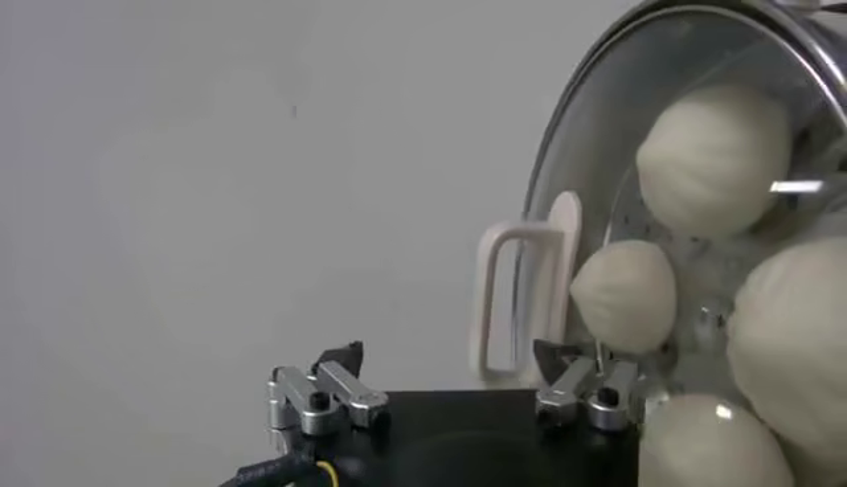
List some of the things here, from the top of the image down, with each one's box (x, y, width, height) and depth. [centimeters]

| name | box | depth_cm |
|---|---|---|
| white steamed bun | [637, 86, 154, 152] | 20.1 |
| white steamed bun | [570, 240, 106, 113] | 27.0 |

